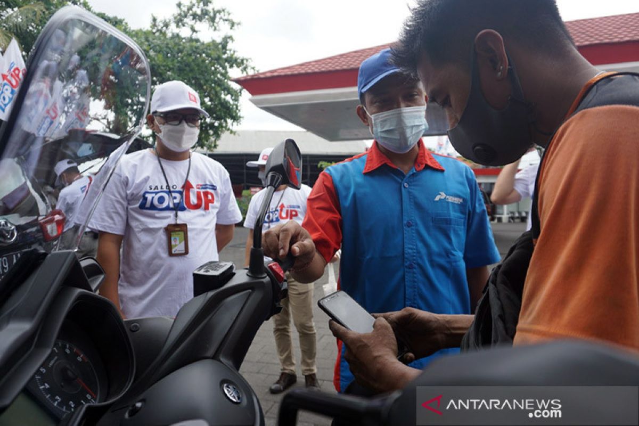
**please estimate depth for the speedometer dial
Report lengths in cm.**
69.0 cm

